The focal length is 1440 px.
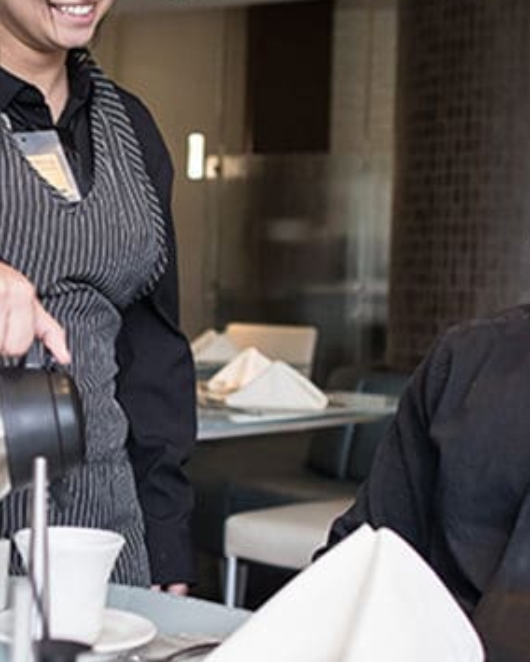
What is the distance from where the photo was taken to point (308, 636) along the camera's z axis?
1019 millimetres

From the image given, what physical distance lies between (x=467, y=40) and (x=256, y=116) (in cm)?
440

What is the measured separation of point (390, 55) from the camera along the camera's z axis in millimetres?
10599

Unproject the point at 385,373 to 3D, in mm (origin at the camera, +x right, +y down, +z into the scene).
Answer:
(409, 146, 4880)

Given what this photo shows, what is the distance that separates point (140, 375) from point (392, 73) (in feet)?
30.1

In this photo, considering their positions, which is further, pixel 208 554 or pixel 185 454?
pixel 208 554

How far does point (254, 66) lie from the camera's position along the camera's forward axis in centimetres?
1113

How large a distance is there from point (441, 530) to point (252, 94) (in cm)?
977

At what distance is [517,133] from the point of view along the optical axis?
6.74 metres

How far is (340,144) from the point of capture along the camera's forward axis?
10.8 metres

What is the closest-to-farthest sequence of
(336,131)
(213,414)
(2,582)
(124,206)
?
(2,582) → (124,206) → (213,414) → (336,131)

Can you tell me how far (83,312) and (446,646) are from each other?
2.35 feet

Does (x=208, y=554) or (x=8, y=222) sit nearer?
(x=8, y=222)

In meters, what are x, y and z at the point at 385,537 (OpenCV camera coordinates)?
(0.09, 0.15, 1.04)

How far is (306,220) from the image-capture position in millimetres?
10874

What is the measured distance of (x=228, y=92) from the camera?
11.3 m

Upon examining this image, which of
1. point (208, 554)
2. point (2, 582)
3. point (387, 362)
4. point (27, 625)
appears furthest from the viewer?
point (387, 362)

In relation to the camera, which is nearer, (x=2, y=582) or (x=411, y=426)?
(x=2, y=582)

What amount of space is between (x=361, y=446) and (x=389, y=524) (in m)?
2.94

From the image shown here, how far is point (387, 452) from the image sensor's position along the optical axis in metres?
1.67

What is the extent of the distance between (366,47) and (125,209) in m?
9.29

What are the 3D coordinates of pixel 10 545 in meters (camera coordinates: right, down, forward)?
(-0.25, 0.21, 1.40)

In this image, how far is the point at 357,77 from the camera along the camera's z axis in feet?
35.3
